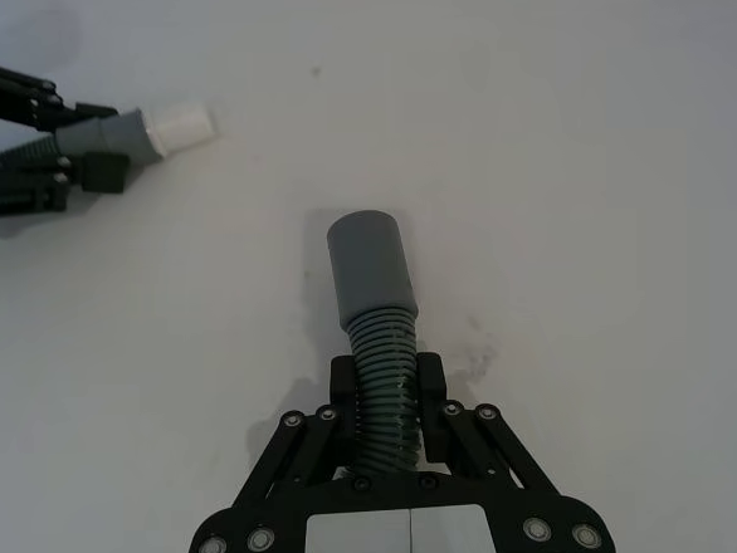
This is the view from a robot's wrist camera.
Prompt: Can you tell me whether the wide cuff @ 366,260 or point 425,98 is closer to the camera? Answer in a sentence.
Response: The closer one is the wide cuff @ 366,260.

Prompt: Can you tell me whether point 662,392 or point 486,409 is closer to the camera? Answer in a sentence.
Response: The closer one is point 486,409.

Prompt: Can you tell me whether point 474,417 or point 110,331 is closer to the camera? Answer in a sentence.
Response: The closer one is point 474,417.

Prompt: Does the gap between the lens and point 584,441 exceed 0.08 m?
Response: yes

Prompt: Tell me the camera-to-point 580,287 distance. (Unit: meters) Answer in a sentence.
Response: The depth is 0.203 m.

